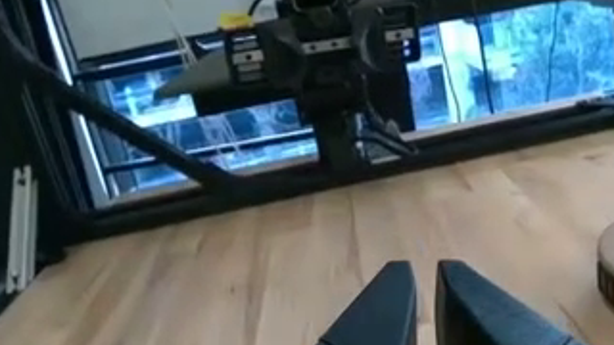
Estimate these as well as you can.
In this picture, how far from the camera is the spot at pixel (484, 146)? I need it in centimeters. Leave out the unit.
76.0
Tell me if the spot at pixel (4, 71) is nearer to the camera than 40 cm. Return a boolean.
false
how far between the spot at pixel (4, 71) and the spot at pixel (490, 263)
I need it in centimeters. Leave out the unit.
57.4
